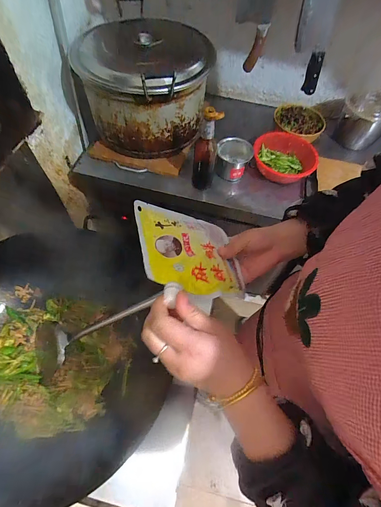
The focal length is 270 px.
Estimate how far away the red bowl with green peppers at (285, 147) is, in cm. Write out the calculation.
Edges: (253, 156), (318, 156)
Actual span ≈ 21.7 cm
Apparent span = 318 - 253 = 65 px
Depth = focal length × actual span / apparent span = 270 × 21.7 / 65 = 90.1 cm
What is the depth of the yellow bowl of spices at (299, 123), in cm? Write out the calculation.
Edges: (275, 109), (324, 129)
Actual span ≈ 18.9 cm
Apparent span = √((324 - 275)² + (129 - 109)²) = 53 px
Depth = focal length × actual span / apparent span = 270 × 18.9 / 53 = 96.3 cm
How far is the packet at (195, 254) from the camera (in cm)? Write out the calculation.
Edges: (135, 201), (242, 290)
Actual span ≈ 19.1 cm
Apparent span = √((242 - 135)² + (290 - 201)²) = 139 px
Depth = focal length × actual span / apparent span = 270 × 19.1 / 139 = 37.1 cm
